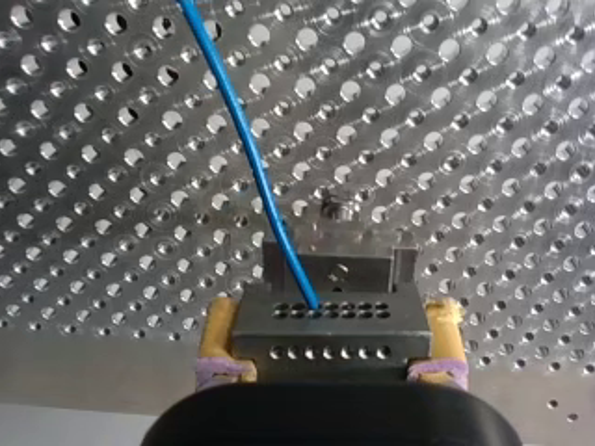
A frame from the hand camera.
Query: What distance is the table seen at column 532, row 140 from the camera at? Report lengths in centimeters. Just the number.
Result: 25.1
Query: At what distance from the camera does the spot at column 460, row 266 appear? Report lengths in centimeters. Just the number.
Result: 28.7
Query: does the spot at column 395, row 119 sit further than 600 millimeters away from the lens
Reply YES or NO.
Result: NO.
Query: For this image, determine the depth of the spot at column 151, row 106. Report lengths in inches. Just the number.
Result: 10.2
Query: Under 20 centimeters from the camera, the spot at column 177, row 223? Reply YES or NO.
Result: NO.
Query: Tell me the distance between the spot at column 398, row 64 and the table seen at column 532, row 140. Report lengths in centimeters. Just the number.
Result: 7.1
